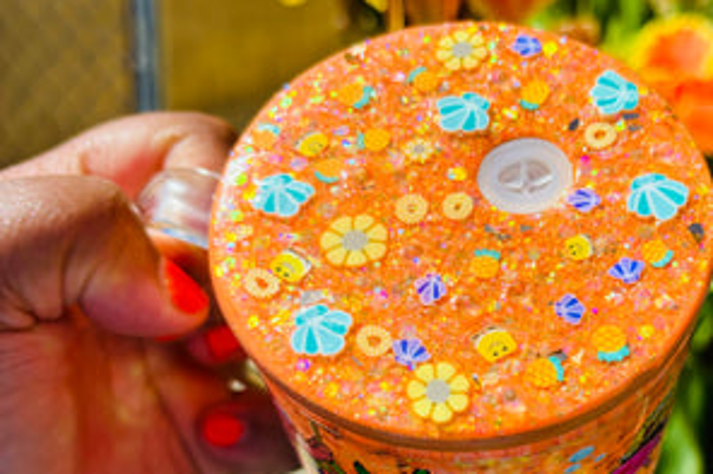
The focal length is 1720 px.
What is the distance between the camera and the orange tumbler?
31.5 centimeters

Determine the distance from the orange tumbler at pixel (470, 301) to the spot at (545, 116).
4.1 centimeters

So how far away from us is the spot at (502, 73) in this picture?
33.3 centimeters

Which is the more distant of the spot at (545, 116) and the cup handle?
The cup handle

